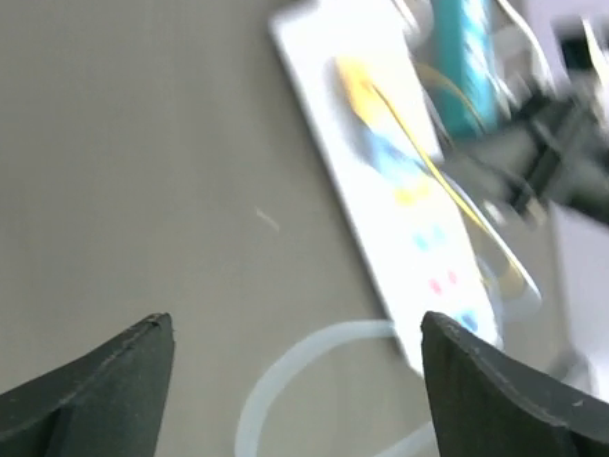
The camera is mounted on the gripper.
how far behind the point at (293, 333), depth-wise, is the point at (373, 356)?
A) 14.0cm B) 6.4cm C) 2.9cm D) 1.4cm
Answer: B) 6.4cm
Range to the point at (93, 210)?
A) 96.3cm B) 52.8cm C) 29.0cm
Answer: C) 29.0cm
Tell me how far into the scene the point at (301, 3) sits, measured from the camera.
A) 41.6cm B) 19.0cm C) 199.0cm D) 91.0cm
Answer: A) 41.6cm
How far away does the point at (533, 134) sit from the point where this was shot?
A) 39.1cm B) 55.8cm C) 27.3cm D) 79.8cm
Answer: A) 39.1cm
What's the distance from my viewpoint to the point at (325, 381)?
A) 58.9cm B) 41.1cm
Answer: B) 41.1cm
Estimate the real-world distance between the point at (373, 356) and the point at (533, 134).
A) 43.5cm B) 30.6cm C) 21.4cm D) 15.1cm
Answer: C) 21.4cm
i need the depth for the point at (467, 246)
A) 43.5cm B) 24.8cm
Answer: A) 43.5cm
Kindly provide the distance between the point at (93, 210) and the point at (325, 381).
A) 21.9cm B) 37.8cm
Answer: A) 21.9cm
